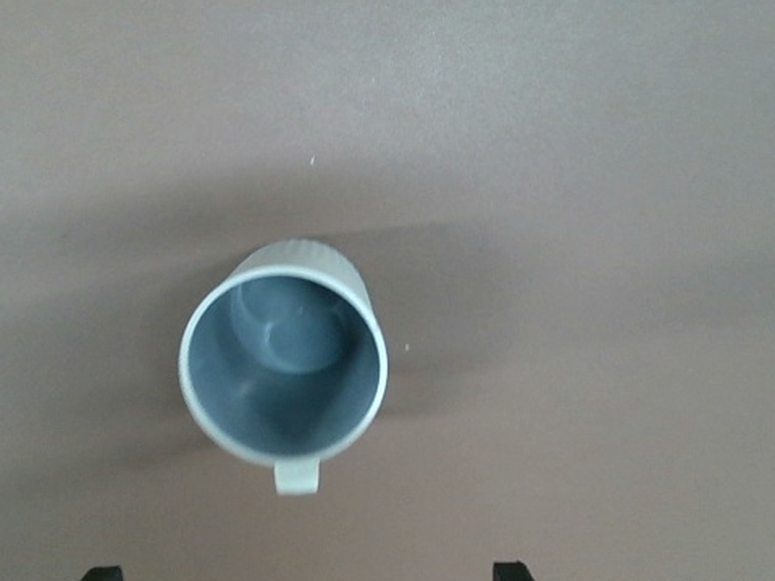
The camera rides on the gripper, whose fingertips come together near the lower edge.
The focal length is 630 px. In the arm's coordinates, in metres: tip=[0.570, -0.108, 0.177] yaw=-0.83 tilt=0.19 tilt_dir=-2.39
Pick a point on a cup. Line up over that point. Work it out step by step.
Cup: at (281, 347)
Going straight down, the gripper lands at: (328, 351)
Gap right in the image ≈ -0.026 m
Gap up in the image ≈ 0.002 m
Image right, in the arm's axes = (cos(yaw), sin(yaw)) = (cos(-0.83), sin(-0.83)) = (0.675, -0.738)
Image up, in the arm's axes = (-sin(yaw), cos(yaw)) = (0.738, 0.675)
Move = gap right × image right + gap up × image up = -0.026 × (0.675, -0.738) + 0.002 × (0.738, 0.675) = (-0.016, 0.021) m
Target = tip + move = (0.570, -0.108) + (-0.016, 0.021) = (0.554, -0.087) m
Length of the move = √((-0.016)² + 0.021²) = 0.026 m
Lined up before moving (within 0.02 m)? 0.026 ≥ 0.02, so no
